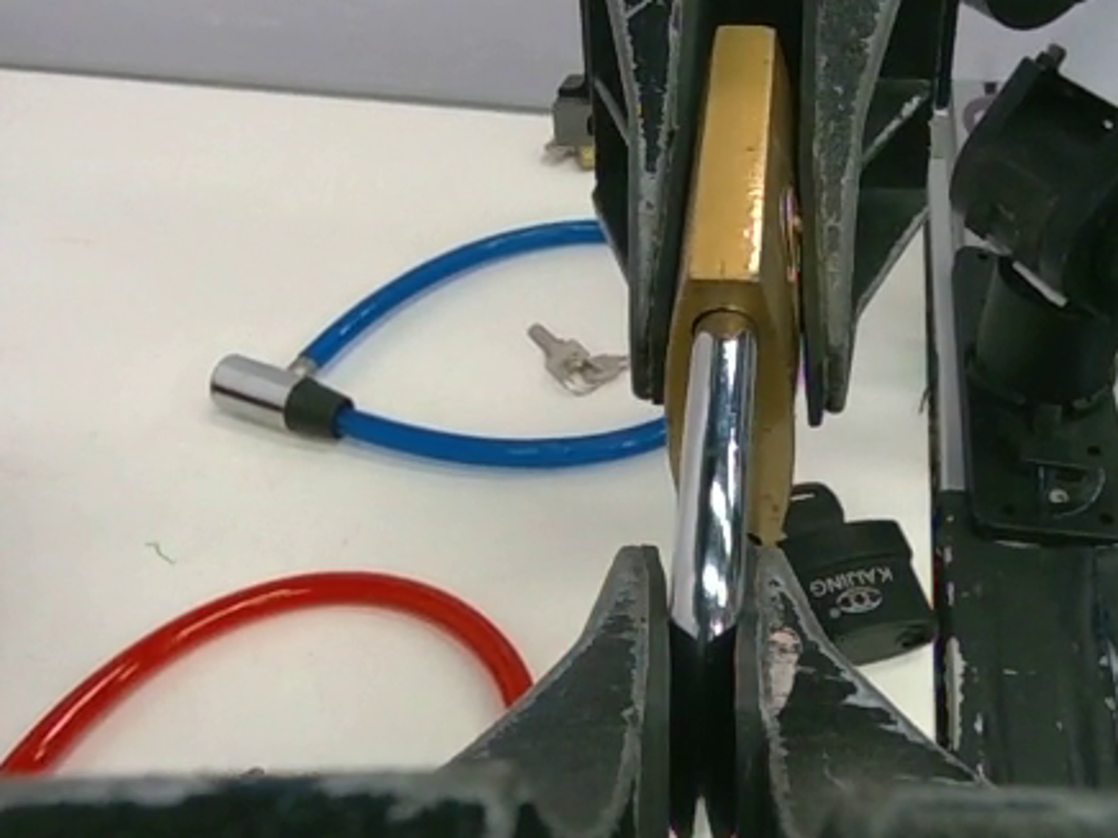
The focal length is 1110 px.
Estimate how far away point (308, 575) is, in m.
0.424
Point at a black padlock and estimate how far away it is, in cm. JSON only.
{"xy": [870, 611], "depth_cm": 40.3}
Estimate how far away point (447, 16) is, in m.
0.750
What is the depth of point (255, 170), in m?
0.640
